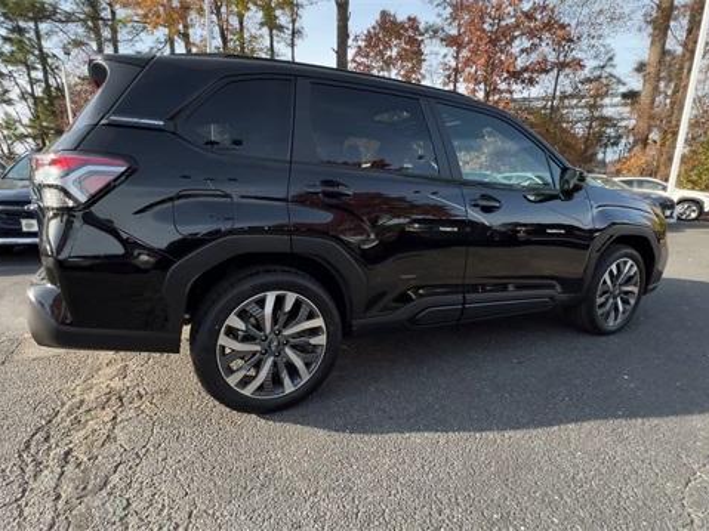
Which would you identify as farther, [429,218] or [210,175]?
[429,218]

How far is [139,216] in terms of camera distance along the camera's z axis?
7.22 feet

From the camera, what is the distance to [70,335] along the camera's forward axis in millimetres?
2293

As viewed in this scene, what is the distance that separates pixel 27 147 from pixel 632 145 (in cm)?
2977

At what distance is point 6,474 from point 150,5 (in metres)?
17.1

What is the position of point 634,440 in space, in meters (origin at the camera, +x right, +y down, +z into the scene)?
(1.50, 0.94, 2.54)

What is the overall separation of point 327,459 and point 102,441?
3.77 ft

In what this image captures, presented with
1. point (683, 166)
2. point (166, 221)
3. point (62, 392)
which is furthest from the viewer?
point (683, 166)

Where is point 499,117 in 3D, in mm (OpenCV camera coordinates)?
(1033, -1056, 3347)

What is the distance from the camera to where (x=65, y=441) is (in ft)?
7.61

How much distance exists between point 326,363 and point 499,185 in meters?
1.68

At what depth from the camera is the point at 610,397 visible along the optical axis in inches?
117

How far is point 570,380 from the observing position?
3.15m

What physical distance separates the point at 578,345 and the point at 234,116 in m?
3.08

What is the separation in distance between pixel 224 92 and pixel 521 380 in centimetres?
254

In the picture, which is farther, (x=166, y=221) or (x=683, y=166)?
(x=683, y=166)

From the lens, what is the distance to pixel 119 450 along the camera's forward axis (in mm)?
2277

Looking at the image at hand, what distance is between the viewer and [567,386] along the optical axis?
307cm

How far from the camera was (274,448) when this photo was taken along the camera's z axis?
233cm

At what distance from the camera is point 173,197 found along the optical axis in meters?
2.23

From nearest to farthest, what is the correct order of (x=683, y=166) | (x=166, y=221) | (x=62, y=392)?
(x=166, y=221), (x=62, y=392), (x=683, y=166)

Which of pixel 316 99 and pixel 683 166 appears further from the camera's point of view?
pixel 683 166

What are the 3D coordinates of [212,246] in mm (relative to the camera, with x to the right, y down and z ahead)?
(-714, -97, 2325)
